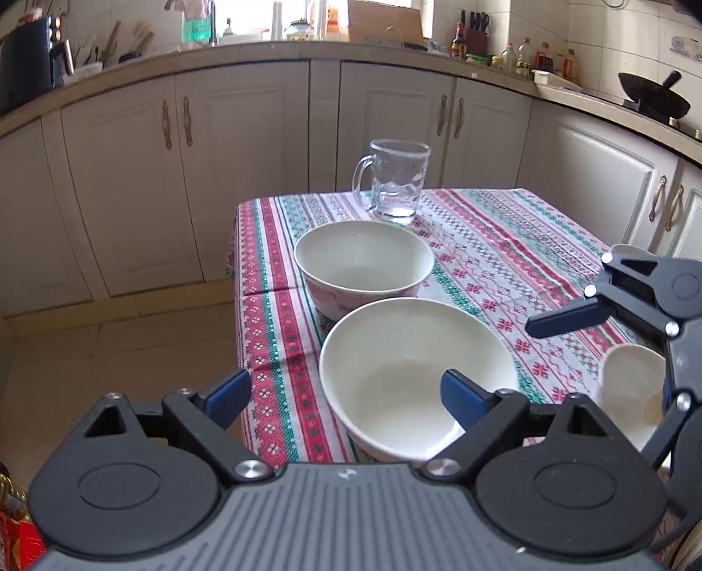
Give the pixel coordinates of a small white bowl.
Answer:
[632,387]

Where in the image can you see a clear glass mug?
(397, 185)

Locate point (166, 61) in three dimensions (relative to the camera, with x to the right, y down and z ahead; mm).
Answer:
(-456, -590, 571)

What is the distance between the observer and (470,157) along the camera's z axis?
1031 mm

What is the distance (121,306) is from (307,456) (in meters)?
1.115

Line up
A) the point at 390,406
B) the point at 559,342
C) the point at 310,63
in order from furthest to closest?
1. the point at 310,63
2. the point at 559,342
3. the point at 390,406

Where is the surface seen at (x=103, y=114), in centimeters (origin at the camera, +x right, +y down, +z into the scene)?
(-66.8, -49.4, 60.2)

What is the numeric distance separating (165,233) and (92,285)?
1.187ft

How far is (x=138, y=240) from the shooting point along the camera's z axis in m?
0.868

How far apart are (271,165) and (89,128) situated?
57.6 centimetres

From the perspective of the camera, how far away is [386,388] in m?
0.205

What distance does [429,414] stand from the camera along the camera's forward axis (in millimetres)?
199

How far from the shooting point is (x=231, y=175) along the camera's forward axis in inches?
33.72

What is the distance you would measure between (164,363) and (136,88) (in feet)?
2.639

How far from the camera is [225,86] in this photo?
69.2 cm

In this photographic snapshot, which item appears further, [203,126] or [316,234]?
[203,126]

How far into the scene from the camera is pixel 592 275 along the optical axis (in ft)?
1.134

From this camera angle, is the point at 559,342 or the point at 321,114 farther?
the point at 321,114

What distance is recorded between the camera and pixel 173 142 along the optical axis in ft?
2.416
